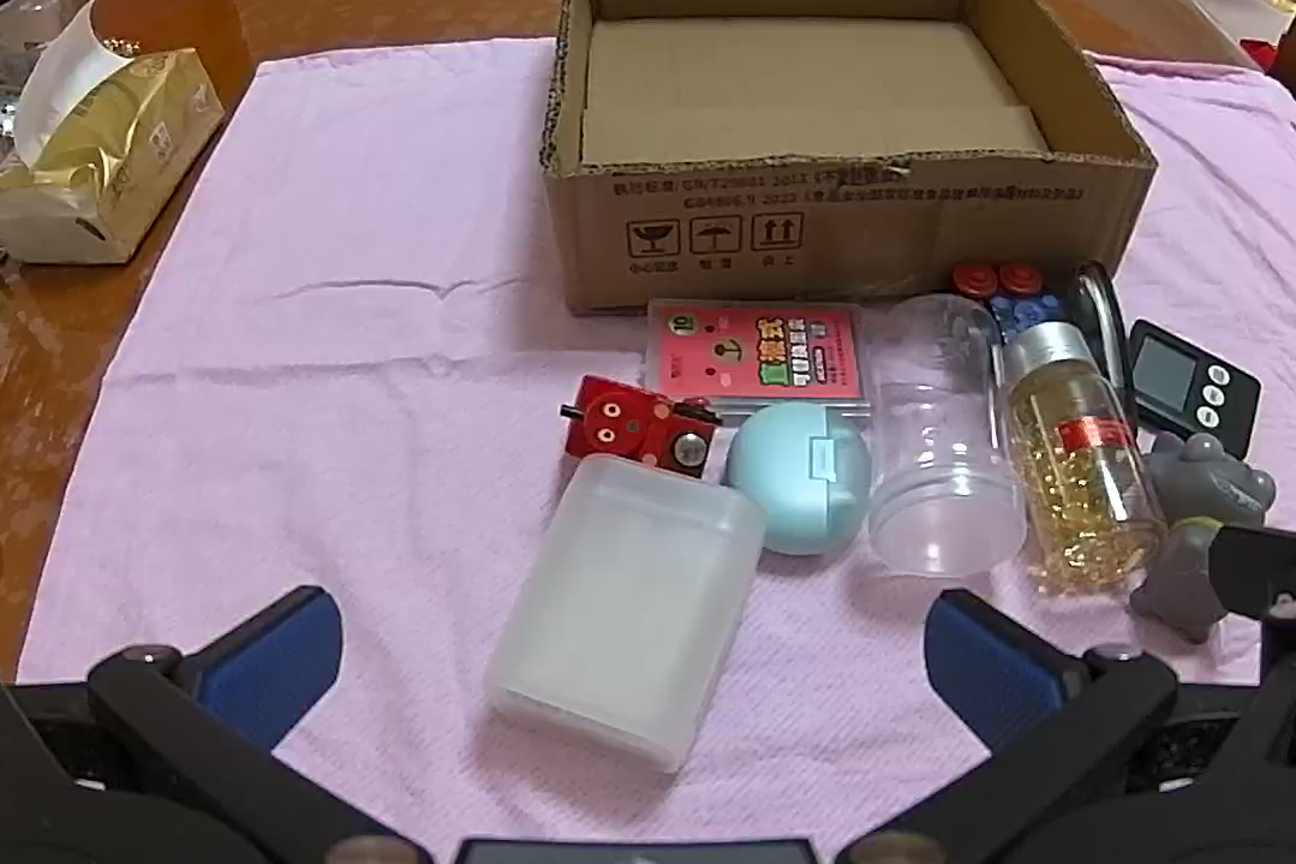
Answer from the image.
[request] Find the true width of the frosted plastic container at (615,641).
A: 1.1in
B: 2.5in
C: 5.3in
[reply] B
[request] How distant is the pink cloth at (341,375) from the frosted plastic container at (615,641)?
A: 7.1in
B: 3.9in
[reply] A
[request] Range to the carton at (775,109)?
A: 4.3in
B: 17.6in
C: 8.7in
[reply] B
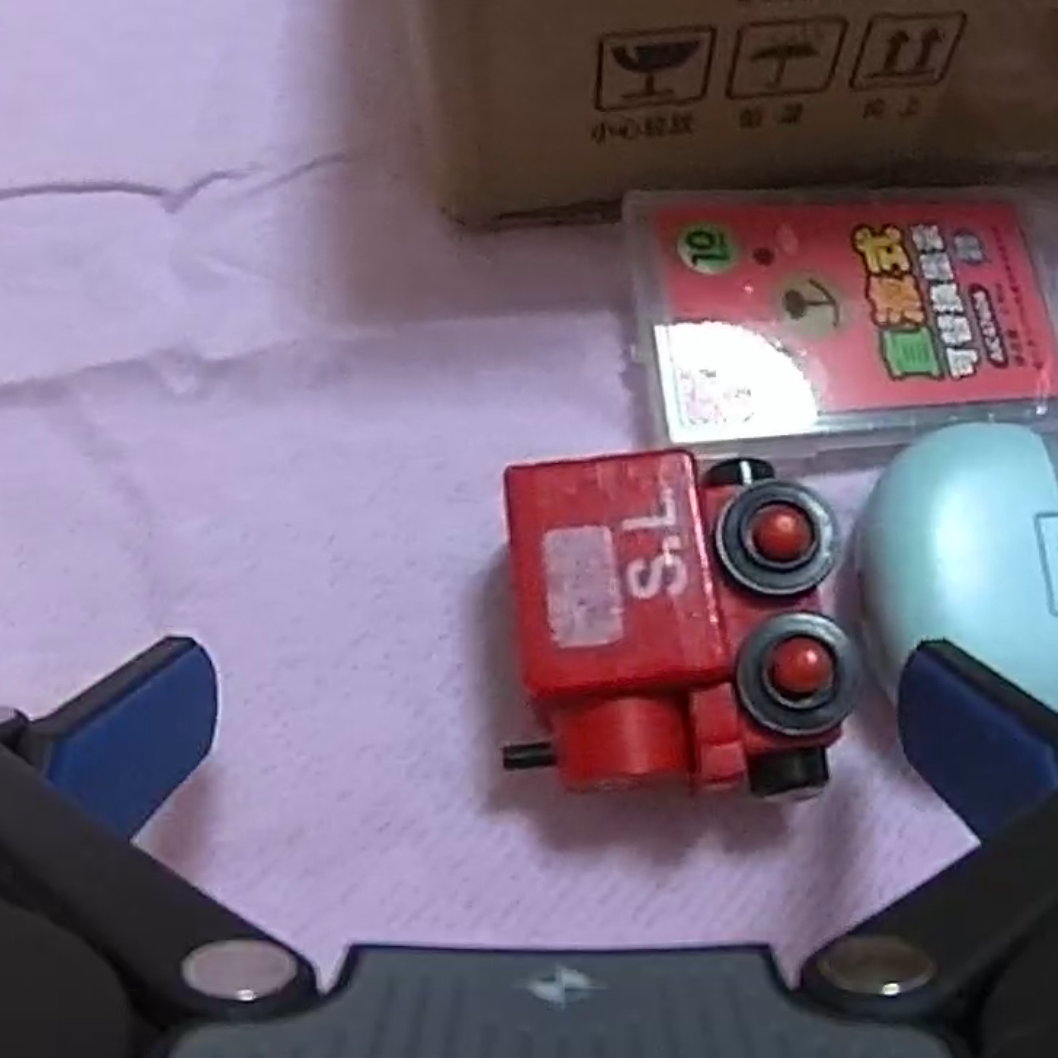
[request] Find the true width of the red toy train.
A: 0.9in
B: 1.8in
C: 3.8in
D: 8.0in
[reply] B
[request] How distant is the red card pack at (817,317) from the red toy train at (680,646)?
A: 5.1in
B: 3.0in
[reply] B
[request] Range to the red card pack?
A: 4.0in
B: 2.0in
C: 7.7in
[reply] C
